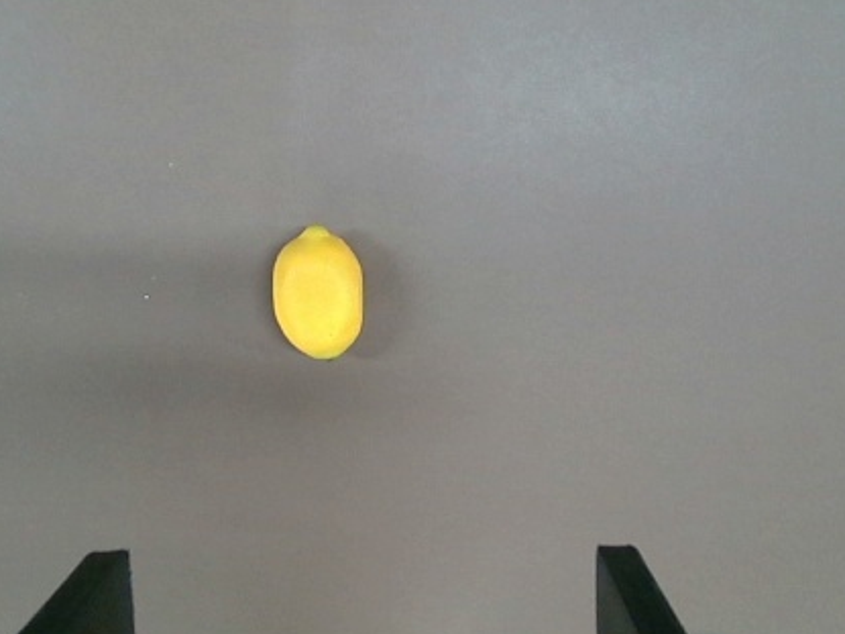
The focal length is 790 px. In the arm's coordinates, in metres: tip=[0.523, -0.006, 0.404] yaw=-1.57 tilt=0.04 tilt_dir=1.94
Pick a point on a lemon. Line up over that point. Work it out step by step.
Lemon: at (318, 270)
Where the gripper would land: (414, 284)
Offset right in the picture ≈ -0.062 m
Offset up in the picture ≈ 0.017 m
Picture right, in the arm's axes = (cos(yaw), sin(yaw)) = (cos(-1.57), sin(-1.57)) = (0.001, -1.000)
Picture up, in the arm's axes = (-sin(yaw), cos(yaw)) = (1.000, 0.001)
Move = offset right * picture right + offset up * picture up = -0.062 * (0.001, -1.000) + 0.017 * (1.000, 0.001) = (0.017, 0.062) m
Goal = tip + move = (0.523, -0.006) + (0.017, 0.062) = (0.540, 0.056) m
Distance to move = sqrt(0.017^2 + 0.062^2) = 0.064 m
Lined up before moving (within 0.02 m)? 0.064 >= 0.02, so no
